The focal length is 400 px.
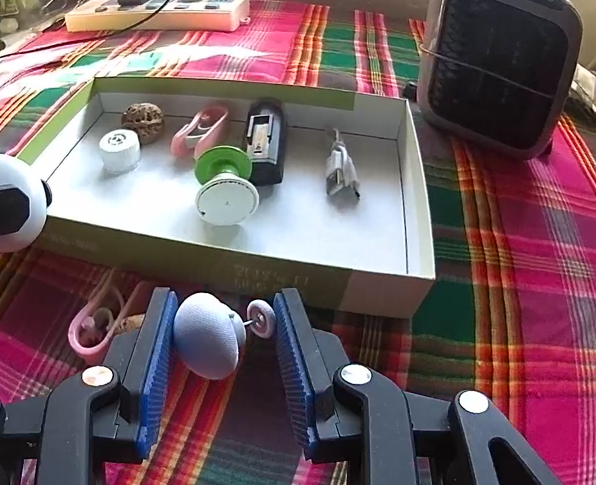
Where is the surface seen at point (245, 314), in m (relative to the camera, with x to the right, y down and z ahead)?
(-0.024, 0.035, 0.188)

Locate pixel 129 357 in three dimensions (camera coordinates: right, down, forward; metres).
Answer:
(-0.038, 0.027, 0.083)

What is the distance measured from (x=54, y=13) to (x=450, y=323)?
0.700m

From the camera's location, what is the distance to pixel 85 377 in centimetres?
7.3

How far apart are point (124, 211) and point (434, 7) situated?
25.8 cm

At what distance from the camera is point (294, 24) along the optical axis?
0.433 metres

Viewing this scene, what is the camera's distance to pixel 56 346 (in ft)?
0.537

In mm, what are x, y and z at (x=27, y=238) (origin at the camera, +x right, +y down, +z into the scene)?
(-108, 1, 133)

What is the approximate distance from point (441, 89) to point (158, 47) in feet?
0.963

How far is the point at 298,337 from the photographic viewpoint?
0.319 ft

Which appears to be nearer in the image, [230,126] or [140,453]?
[140,453]

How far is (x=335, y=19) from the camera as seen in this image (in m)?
0.455

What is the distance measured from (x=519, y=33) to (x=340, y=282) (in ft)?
0.669

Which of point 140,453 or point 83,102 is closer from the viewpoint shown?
point 140,453

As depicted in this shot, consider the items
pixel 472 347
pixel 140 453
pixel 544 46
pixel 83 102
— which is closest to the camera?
pixel 140 453

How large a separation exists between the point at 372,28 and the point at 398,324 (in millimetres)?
398

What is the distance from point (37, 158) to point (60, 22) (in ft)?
1.382

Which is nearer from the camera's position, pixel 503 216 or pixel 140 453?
pixel 140 453

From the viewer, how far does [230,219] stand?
0.705 feet

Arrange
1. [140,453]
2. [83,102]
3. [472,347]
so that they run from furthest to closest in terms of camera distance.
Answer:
[83,102] > [472,347] > [140,453]

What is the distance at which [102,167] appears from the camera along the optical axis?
0.798 ft

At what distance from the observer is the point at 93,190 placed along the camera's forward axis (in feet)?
0.755

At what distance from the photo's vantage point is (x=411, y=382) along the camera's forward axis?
0.559 feet
